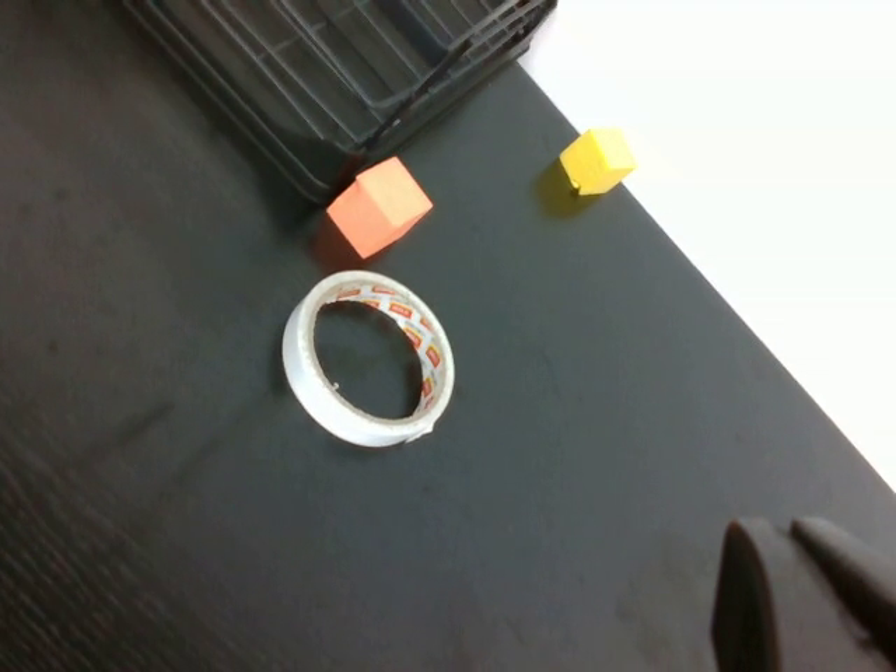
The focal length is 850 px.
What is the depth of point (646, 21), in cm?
66.0
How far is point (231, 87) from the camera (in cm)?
48.2
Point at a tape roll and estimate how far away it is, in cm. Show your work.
Position in the image: (374, 290)
Endpoints: (305, 296), (433, 425)
Span in the image = √((433 - 305)² + (425 - 296)²) = 182 px
True span ≈ 9.7 cm
Depth = focal length · true span / span in the image = 850 · 9.7 / 182 = 45.3 cm
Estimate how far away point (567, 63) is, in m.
0.705
